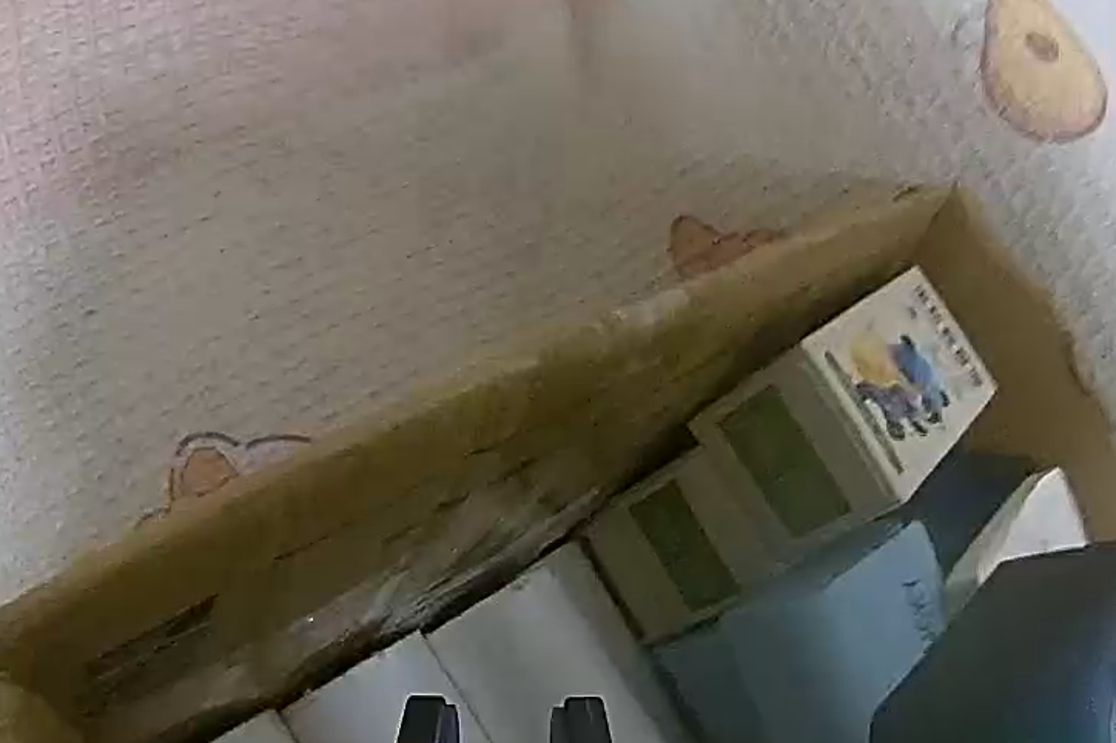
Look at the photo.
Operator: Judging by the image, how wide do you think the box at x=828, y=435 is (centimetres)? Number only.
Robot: 4.7
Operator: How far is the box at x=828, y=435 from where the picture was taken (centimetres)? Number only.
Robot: 22.7
